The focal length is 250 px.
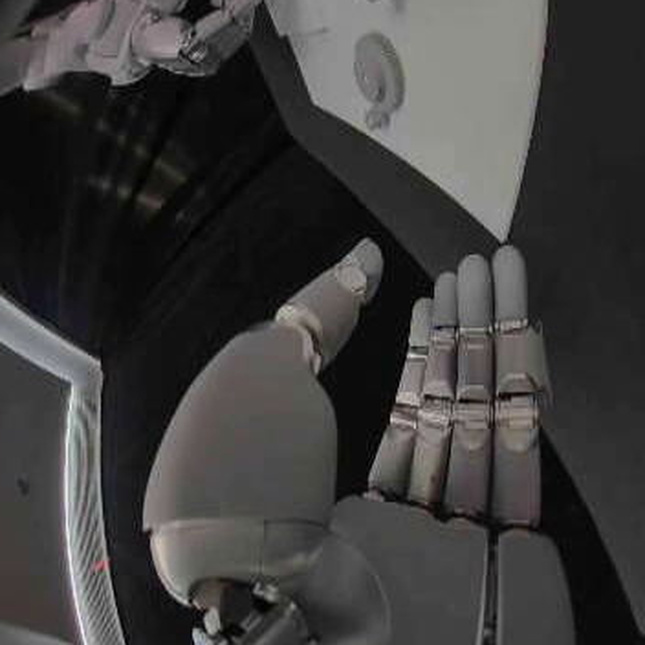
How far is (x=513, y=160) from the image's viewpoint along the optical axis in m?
0.111

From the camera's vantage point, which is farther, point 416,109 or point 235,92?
point 235,92

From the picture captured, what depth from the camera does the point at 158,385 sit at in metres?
1.127

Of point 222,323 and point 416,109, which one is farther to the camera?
point 222,323

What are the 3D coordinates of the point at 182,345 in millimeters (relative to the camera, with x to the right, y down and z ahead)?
(-702, 77, 1163)

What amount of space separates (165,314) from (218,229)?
0.470 meters

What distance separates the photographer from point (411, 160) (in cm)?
21.5

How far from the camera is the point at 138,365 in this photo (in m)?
1.205

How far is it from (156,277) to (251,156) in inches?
32.00

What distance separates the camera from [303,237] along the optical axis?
1.199 m

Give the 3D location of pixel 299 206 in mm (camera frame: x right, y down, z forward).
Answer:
(-126, -486, 1278)

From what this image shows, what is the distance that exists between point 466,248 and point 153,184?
1501mm

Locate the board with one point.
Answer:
(462, 65)

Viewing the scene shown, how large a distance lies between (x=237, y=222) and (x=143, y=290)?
0.699 meters

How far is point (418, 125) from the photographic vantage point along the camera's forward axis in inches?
6.94

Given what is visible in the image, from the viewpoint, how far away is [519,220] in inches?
5.37

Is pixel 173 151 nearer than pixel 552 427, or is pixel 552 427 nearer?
pixel 552 427

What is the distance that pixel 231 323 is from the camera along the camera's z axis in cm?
112.3
